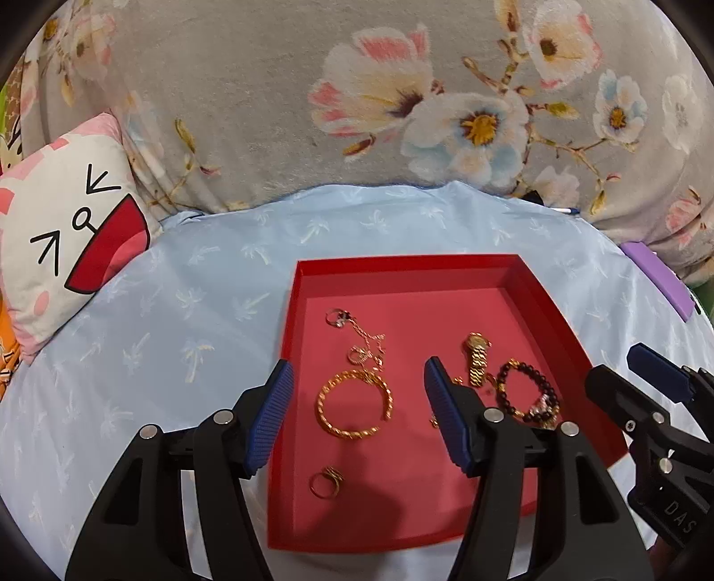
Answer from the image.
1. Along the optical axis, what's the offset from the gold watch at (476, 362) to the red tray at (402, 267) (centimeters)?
5.9
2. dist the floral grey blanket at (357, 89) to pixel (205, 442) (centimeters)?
41.4
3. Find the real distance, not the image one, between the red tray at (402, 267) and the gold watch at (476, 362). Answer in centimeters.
11.8
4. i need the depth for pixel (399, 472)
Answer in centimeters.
15.9
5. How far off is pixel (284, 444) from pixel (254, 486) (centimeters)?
4.6
